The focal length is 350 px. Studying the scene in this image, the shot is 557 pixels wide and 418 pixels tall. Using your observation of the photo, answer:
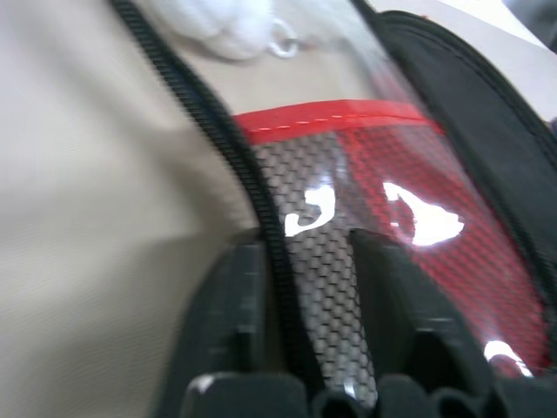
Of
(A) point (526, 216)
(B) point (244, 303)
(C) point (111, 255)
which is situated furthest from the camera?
(A) point (526, 216)

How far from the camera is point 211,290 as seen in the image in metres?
0.071

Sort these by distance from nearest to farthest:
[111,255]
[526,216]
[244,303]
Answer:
[244,303] → [111,255] → [526,216]

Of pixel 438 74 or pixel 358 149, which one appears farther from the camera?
pixel 438 74

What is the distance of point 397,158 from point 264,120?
2.26 inches

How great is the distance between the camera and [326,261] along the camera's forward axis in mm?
104

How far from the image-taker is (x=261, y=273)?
76 mm

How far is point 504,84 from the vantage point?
9.78 inches

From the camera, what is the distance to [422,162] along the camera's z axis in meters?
0.140

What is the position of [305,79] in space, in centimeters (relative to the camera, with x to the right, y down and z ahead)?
(1.2, -5.9, 15.5)

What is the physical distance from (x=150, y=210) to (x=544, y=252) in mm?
168

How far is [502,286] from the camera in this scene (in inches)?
5.33

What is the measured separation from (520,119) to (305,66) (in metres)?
0.175

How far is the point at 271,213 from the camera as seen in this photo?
10.0 cm

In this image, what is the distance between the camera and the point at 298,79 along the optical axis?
15.2cm

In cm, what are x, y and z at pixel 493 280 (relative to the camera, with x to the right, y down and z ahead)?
(8.6, 2.8, 13.5)

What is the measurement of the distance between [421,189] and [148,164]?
102 mm

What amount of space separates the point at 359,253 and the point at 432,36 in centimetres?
22.7

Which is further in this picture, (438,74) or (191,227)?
(438,74)

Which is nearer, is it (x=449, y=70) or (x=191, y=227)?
(x=191, y=227)

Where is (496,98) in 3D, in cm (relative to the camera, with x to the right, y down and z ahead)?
(15.5, -7.9, 23.9)

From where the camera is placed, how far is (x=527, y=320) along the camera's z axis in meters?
0.132
